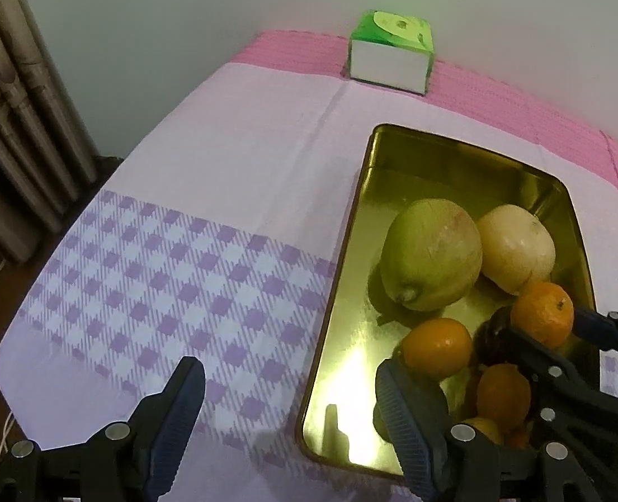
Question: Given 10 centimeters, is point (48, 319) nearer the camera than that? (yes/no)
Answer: No

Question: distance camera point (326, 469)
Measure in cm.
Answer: 16.1 centimeters

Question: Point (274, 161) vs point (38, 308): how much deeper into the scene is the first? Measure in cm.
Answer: 8.1 centimeters

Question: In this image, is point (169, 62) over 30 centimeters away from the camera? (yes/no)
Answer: Yes

